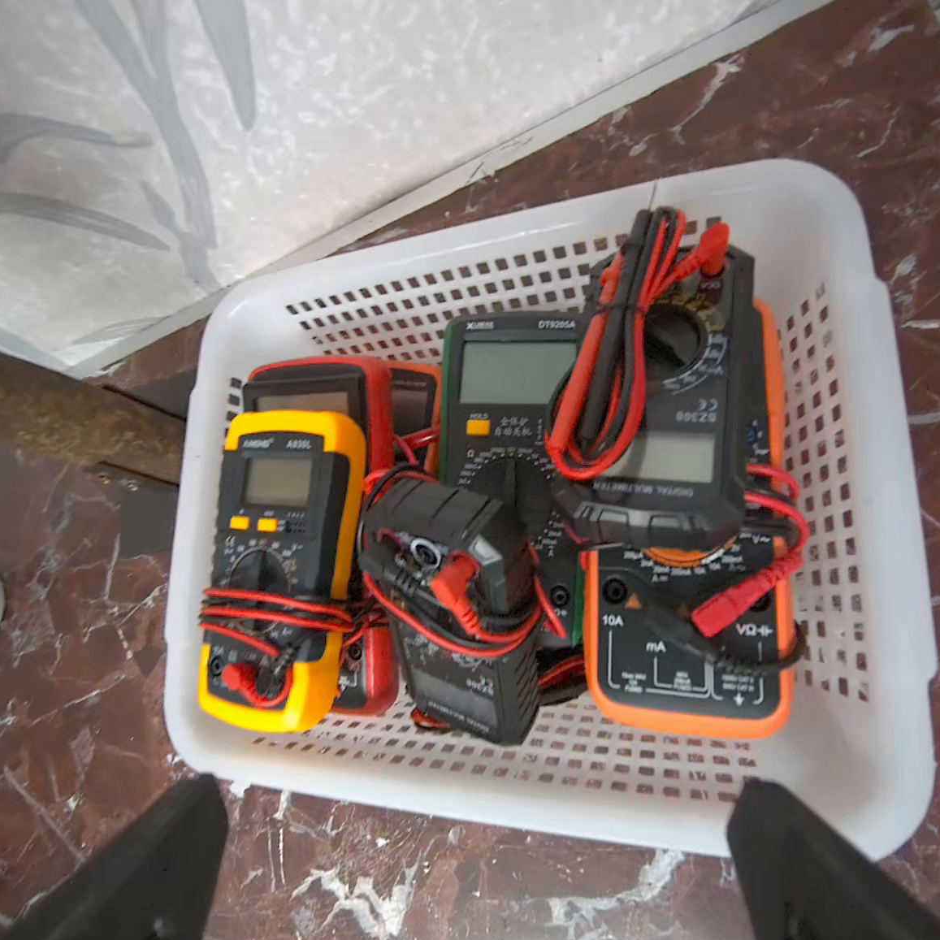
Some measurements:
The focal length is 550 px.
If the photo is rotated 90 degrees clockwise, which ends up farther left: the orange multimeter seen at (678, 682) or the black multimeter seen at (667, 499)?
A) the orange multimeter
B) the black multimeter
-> A) the orange multimeter
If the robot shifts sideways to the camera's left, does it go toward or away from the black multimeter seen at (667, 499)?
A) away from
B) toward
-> A) away from
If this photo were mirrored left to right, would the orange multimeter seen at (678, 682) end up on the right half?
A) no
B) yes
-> A) no
